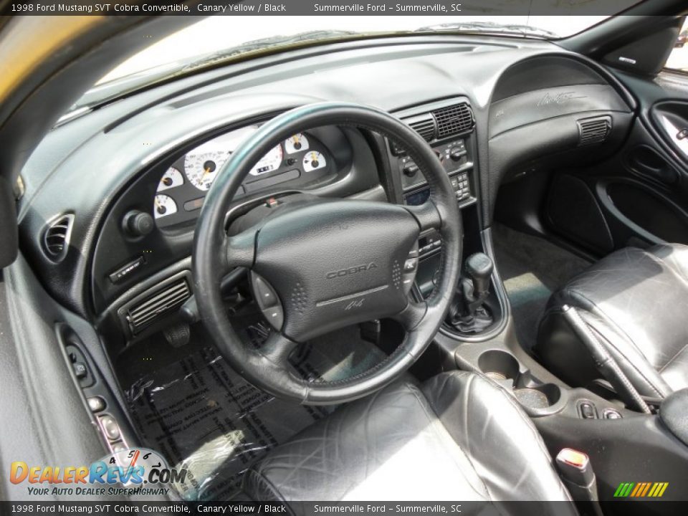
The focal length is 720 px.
Operator: Planning a pinch grasp on the seat belt buckle located at (577, 474): how wide is it?
Robot: Maybe 41 mm.
Operator: How wide is the gear shift lever located at (473, 296), so I know how far to open the claw?
Robot: roughly 49 mm
Operator: Estimate depth: the seat belt buckle located at (577, 474).
Robot: Roughly 903 mm.
Operator: Estimate, in the real 3D scene, the distance from the gear shift lever located at (473, 296) to the black floor mat located at (231, 408).
Robot: 465 mm
Operator: What's the camera depth reading for the gear shift lever located at (473, 296)?
Robot: Looks like 1219 mm.
Operator: What would you say the width of the steering wheel located at (325, 261) is?
Robot: Looks like 363 mm.
